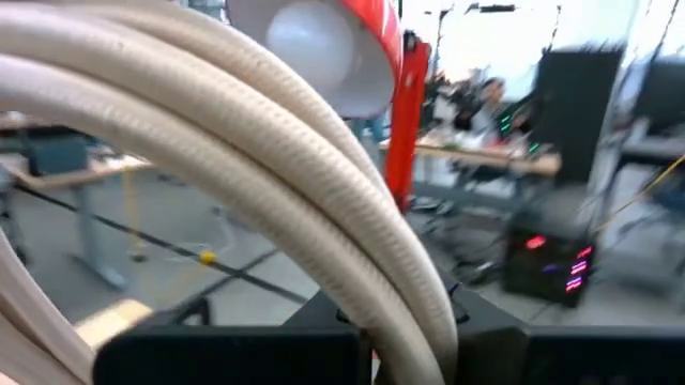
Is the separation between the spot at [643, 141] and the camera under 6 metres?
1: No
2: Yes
2
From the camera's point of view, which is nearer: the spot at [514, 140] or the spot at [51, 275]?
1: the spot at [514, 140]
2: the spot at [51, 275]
2
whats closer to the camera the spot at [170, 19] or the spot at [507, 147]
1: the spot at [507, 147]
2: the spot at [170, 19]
2
